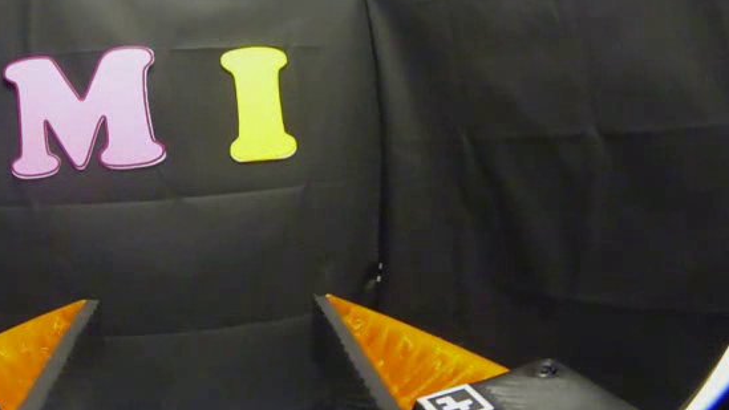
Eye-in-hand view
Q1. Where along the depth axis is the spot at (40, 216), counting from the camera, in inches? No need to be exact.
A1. I'd say 30 in.

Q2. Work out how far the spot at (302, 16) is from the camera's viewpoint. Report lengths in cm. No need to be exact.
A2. Around 101 cm.

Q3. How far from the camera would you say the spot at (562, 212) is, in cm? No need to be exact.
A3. The spot at (562, 212) sits about 85 cm away.

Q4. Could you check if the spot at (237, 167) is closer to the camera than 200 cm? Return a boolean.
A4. True

